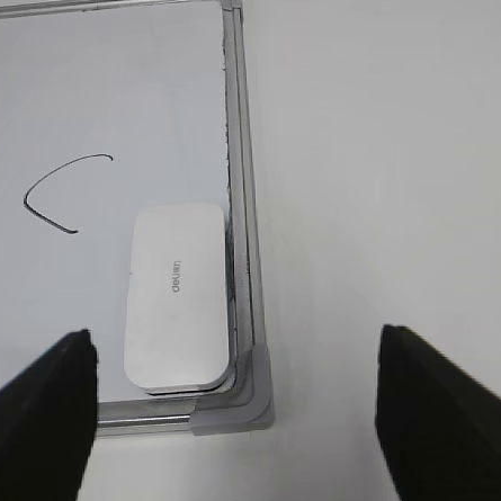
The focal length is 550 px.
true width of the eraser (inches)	2.4
